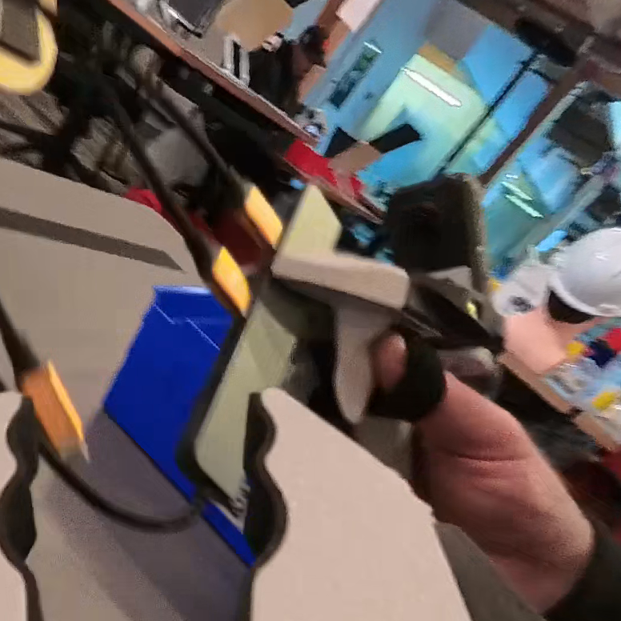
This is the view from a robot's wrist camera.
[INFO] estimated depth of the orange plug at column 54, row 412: 0.14m.
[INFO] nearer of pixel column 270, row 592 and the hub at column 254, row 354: Pixel column 270, row 592.
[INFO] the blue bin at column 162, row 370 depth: 0.44m.
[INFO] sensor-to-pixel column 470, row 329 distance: 0.30m.
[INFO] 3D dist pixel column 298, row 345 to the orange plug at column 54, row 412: 0.13m.
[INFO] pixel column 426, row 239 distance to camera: 0.37m.
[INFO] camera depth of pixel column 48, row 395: 0.14m.
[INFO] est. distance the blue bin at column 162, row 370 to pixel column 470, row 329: 0.22m.
